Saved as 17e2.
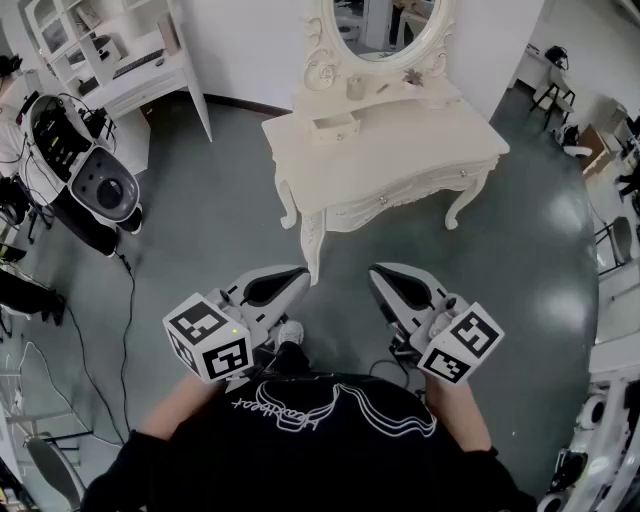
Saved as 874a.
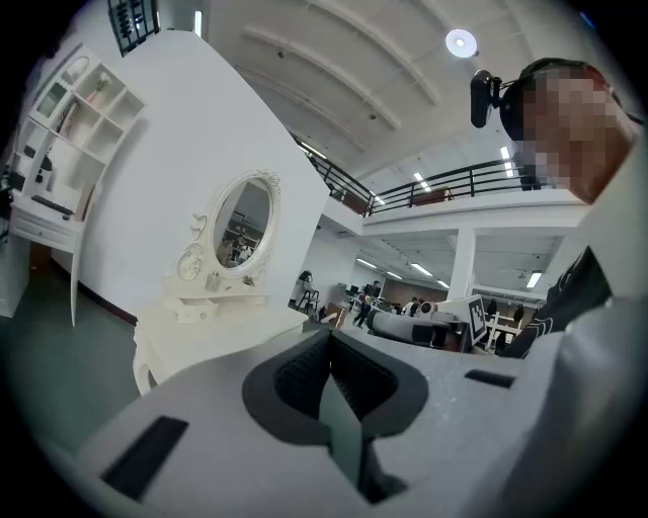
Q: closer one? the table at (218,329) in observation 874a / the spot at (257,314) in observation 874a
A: The table at (218,329) in observation 874a is nearer the lens.
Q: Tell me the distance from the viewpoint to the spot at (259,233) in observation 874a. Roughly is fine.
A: About 101 centimetres from the camera.
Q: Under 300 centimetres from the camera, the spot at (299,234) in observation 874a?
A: Yes.
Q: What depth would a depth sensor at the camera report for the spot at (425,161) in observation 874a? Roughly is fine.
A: Somewhere near 418 centimetres.
